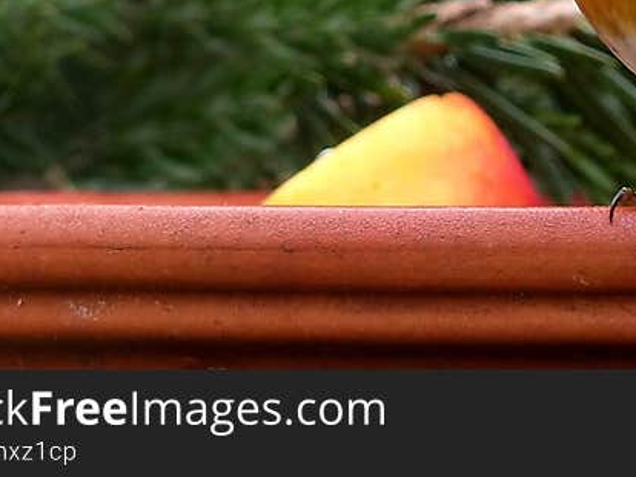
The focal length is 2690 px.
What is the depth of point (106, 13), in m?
0.513
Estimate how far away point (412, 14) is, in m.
0.490
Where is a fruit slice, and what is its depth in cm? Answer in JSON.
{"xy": [418, 163], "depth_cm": 42.9}
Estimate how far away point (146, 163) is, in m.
0.542
